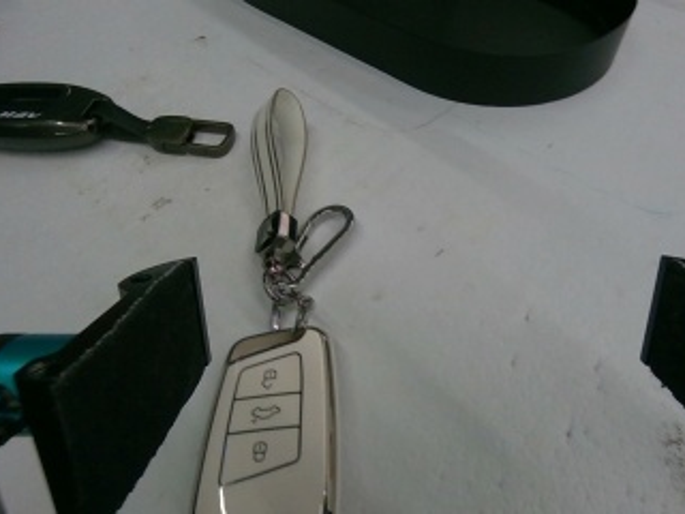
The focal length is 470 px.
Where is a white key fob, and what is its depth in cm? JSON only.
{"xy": [268, 467], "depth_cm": 12.8}
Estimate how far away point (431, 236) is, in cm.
19.4
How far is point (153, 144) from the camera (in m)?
0.228
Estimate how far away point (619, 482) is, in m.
0.137
